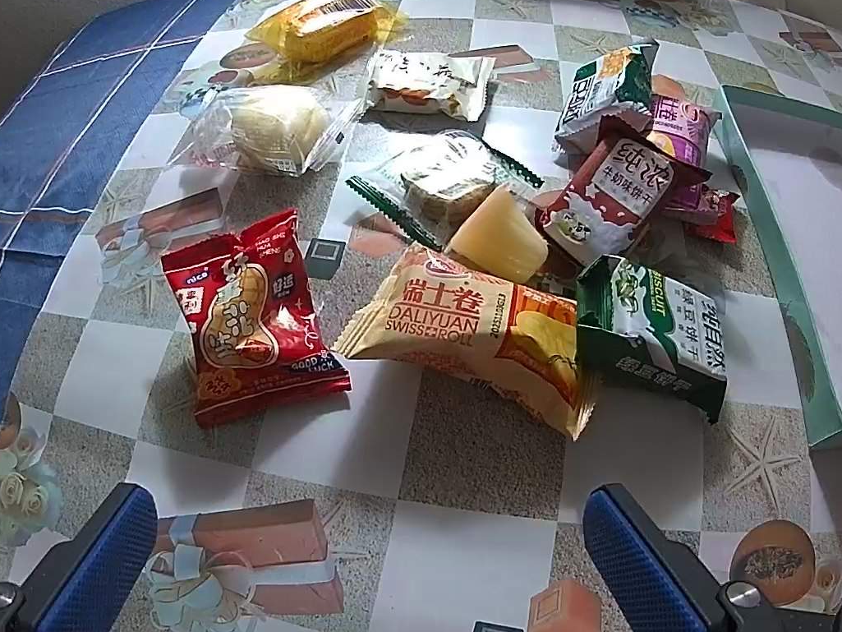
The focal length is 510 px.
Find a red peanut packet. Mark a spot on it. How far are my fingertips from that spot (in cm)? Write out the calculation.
Where the fingertips would meet: pixel (366, 474), depth ≈ 13.1 cm
Red peanut packet: pixel (239, 288), depth ≈ 20.9 cm
Ahead = object depth - fingertip depth = 20.9 - 13.1 = 7.8 cm
Right of the fingertips ≈ -5.4 cm
Down from the fingertips ≈ -5.8 cm
Straight-line distance = √(ahead² + right² + down²) = √(7.8² + (-5.4)² + (-5.8)²) = 11.1 cm
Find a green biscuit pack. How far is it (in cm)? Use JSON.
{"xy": [646, 329], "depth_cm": 17.2}
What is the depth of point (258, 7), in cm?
41.4
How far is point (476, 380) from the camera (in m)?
0.213
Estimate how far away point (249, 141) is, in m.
0.264
